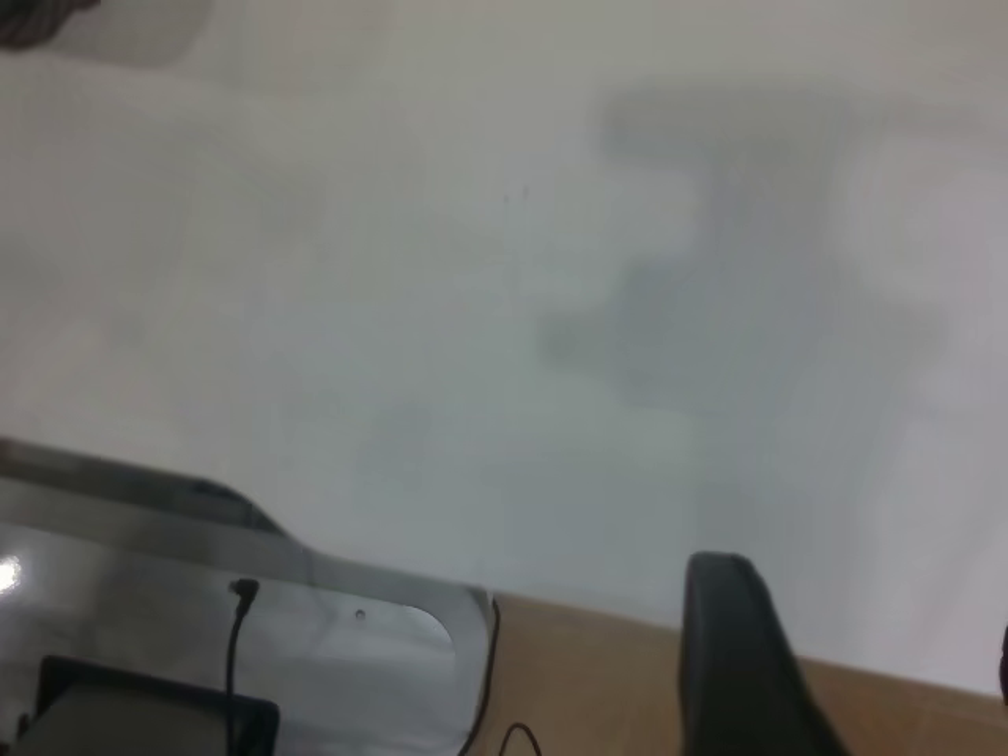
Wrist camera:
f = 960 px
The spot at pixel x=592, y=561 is 0.0 centimetres above the table.
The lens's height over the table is 39.8 centimetres.
